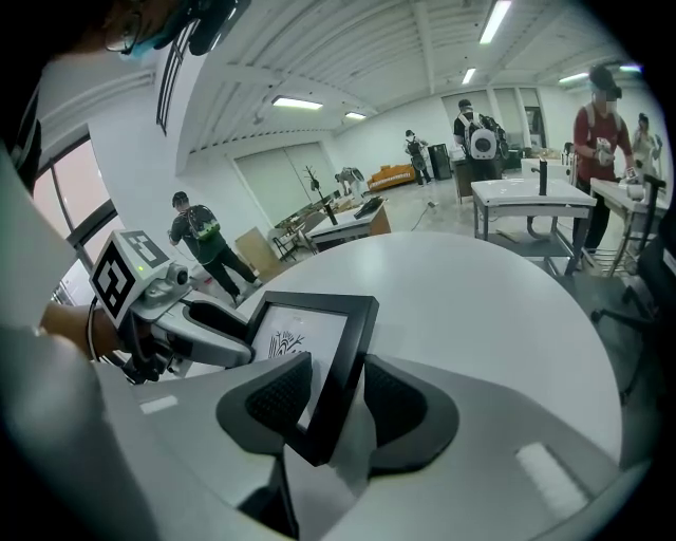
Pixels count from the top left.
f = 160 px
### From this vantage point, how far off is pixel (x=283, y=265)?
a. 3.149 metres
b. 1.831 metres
a.

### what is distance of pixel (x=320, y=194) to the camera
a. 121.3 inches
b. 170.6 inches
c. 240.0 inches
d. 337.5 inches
b.

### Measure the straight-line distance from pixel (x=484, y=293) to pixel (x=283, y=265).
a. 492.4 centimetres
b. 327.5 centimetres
b.

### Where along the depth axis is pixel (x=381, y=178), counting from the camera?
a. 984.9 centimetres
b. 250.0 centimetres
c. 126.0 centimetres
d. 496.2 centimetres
d.

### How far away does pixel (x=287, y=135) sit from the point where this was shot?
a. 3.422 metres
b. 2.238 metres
a.

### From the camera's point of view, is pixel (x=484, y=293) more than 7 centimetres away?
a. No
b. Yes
b.

